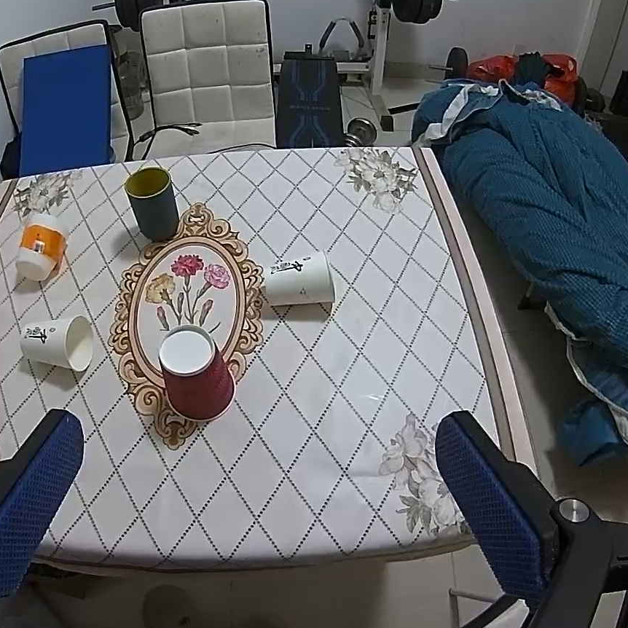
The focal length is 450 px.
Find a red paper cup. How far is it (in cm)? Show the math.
Position in the image: (197, 379)
Edges: (165, 387), (223, 359)
Size in the image = √((223 - 165)² + (387 - 359)²) = 64 px
Physical size ≈ 7.2 cm
Distance = focal length · physical size / size in the image = 450 · 7.2 / 64 = 50.6 cm
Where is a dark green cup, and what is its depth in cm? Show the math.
Position in the image: (149, 189)
Edges: (142, 168), (166, 240)
Size in the image = √((166 - 142)² + (240 - 168)²) = 76 px
Physical size ≈ 12.2 cm
Distance = focal length · physical size / size in the image = 450 · 12.2 / 76 = 72.2 cm
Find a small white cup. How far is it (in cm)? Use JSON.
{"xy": [60, 340], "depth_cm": 54.1}
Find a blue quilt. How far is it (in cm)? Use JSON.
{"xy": [594, 235], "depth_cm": 111.3}
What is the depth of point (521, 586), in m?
0.066
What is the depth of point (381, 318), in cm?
61.6
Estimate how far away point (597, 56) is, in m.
2.074
